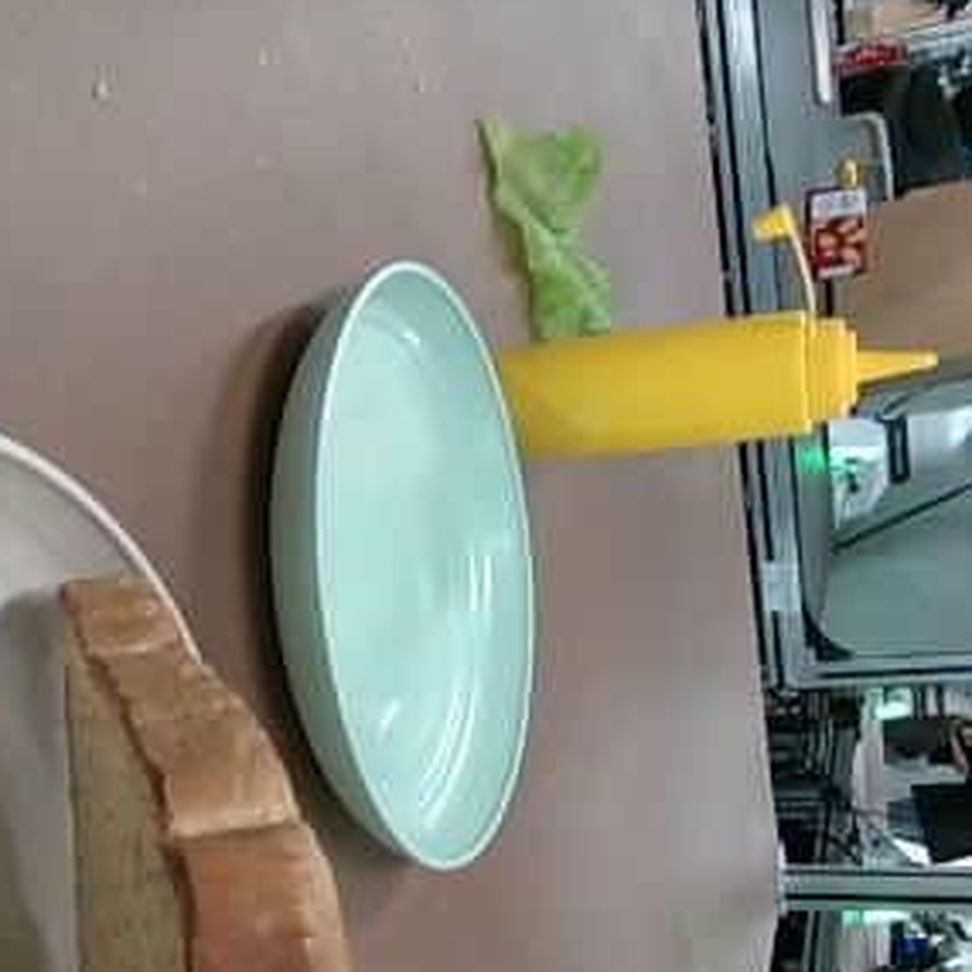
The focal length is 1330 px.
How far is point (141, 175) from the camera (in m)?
0.334
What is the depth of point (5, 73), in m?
0.284
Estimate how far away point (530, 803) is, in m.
0.625
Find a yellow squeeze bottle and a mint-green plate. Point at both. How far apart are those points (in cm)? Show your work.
Yellow squeeze bottle: at (772, 373), depth ≈ 51.0 cm
Mint-green plate: at (400, 564), depth ≈ 47.1 cm
Offset across the image ≈ 16.5 cm
Depth offset = 51.0 − 47.1 = 3.9 cm
Distance = √(offset across the image² + depth offset²) = √(16.5² + 3.9²) = 17.0 cm
